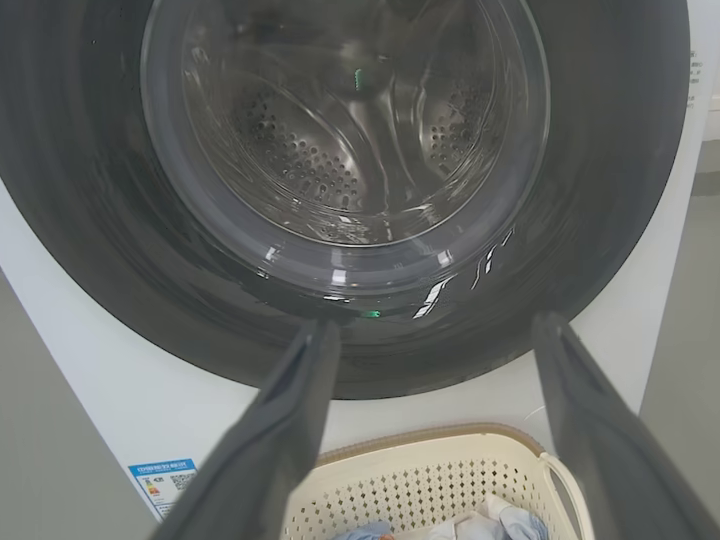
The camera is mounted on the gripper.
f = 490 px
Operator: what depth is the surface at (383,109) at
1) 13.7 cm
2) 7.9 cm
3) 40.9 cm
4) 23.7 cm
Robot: 3
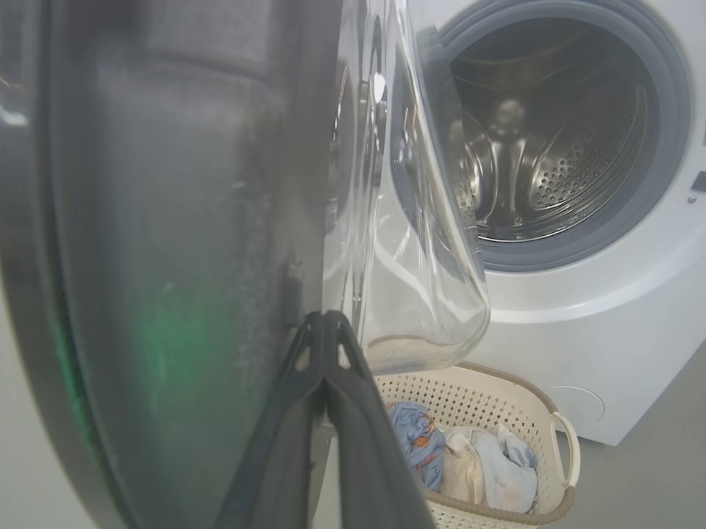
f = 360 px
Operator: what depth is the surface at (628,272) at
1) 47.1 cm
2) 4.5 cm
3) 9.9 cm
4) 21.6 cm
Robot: 1
